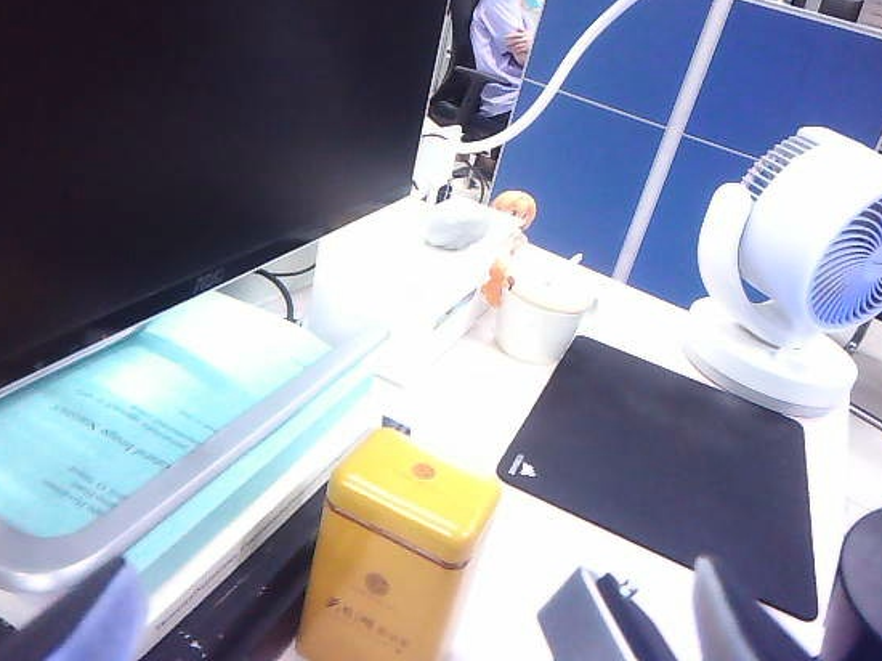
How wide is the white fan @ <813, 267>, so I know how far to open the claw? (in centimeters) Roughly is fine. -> Roughly 22 centimeters.
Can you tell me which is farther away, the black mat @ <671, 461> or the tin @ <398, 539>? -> The black mat.
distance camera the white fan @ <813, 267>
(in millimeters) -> Roughly 756 millimeters.
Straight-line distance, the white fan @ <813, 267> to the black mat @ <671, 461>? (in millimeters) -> Roughly 254 millimeters.
